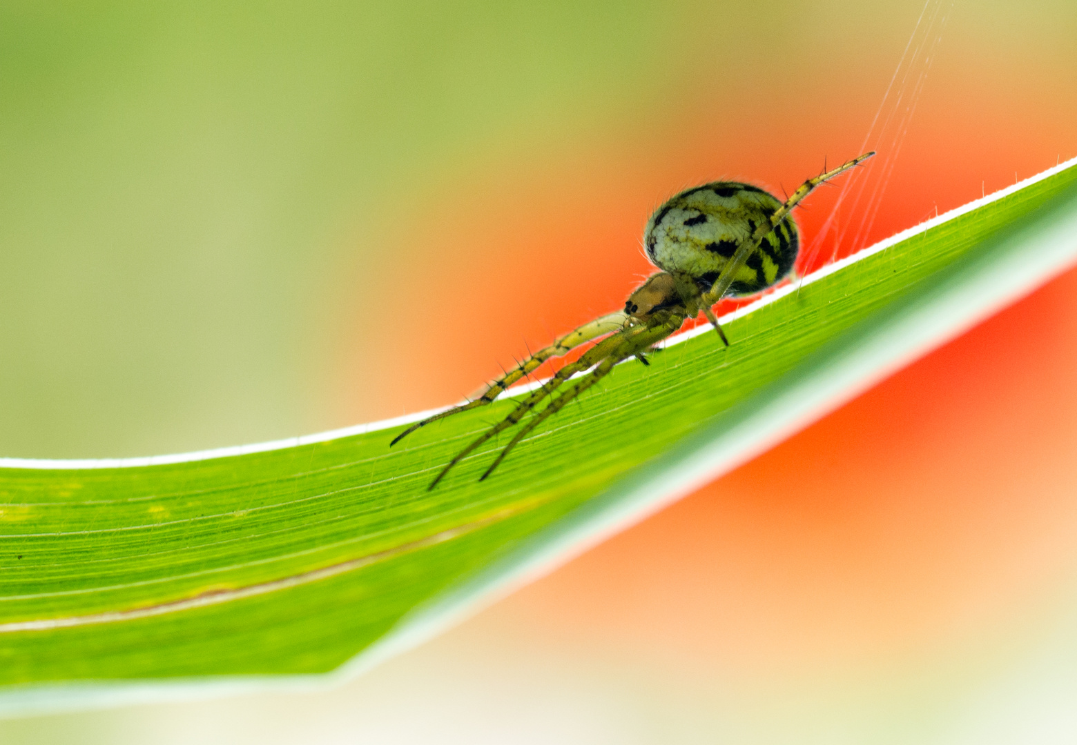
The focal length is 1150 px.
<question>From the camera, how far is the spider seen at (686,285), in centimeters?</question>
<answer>Roughly 3.0 centimetres.</answer>
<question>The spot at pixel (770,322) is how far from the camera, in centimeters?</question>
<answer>That's 2.0 centimetres.</answer>
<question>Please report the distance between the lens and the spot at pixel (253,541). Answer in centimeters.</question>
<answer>Looks like 2.0 centimetres.</answer>
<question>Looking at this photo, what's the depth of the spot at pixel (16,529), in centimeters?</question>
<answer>Roughly 1.9 centimetres.</answer>
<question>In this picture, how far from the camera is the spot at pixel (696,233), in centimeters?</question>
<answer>Approximately 2.9 centimetres.</answer>
